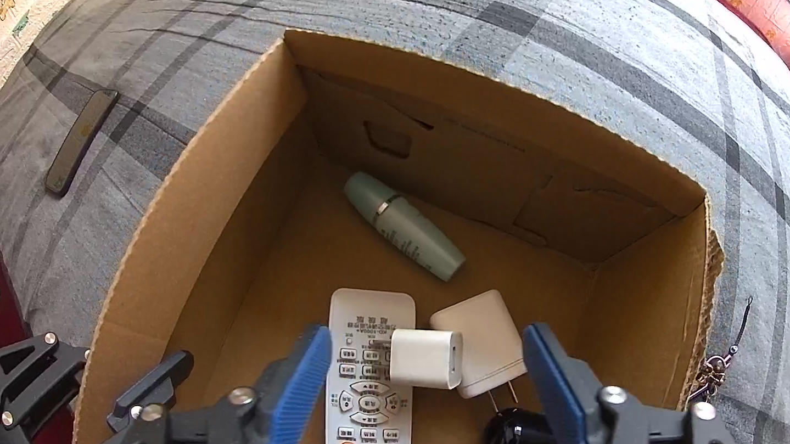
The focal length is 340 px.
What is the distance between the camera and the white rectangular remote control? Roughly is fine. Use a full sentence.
The z-distance from the camera to the white rectangular remote control is 16 cm.
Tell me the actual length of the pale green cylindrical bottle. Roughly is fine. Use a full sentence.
Lengthwise, the pale green cylindrical bottle comes in at around 9 cm.
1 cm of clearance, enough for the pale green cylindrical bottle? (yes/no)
No.
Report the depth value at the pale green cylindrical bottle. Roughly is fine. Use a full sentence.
In this image, the depth of the pale green cylindrical bottle is roughly 20 cm.
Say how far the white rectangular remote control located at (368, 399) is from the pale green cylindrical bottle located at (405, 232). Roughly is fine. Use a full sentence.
The segment joining the white rectangular remote control and the pale green cylindrical bottle has a length of 10 cm.
